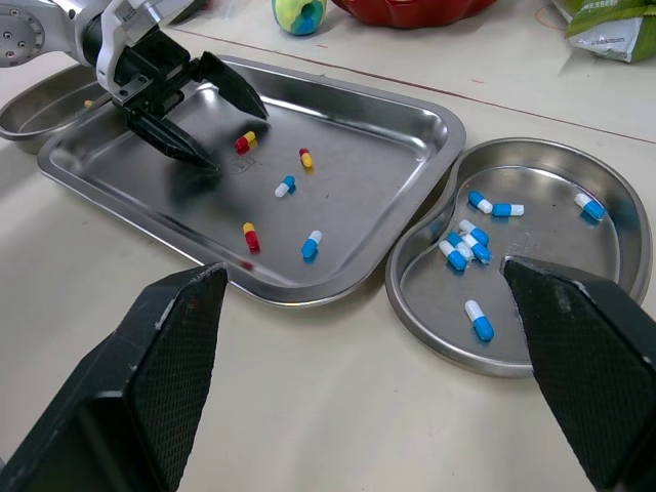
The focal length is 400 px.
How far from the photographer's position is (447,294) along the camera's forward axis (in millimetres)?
221

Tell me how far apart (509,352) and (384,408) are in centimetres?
6.7

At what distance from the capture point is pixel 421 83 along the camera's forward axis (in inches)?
14.80

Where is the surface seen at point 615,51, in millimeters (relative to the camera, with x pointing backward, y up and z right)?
(-352, 174, 255)

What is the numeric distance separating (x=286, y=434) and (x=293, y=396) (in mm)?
17

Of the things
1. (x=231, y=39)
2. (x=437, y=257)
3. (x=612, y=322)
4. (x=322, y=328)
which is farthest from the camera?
(x=231, y=39)

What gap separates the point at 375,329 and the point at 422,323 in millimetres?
30

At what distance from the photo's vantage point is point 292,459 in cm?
17.4

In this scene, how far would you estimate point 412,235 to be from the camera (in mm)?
230

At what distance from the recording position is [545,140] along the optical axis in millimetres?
270

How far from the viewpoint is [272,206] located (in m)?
0.288

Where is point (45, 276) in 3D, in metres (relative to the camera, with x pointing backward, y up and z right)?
(-0.260, -0.019, -0.186)

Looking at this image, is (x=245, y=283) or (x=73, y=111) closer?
(x=245, y=283)

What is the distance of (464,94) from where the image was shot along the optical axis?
1.168 ft

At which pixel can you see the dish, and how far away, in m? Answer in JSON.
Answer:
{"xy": [542, 174], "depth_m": 0.270}

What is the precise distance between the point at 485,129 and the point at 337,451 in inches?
10.35

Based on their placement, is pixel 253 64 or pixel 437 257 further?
pixel 253 64

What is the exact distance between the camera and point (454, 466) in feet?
0.543
